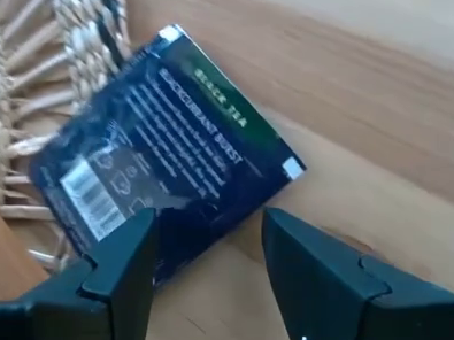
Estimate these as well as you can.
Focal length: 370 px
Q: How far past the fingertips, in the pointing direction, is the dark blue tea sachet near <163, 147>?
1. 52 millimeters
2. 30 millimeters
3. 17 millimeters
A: 3
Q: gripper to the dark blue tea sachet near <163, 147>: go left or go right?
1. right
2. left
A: 2
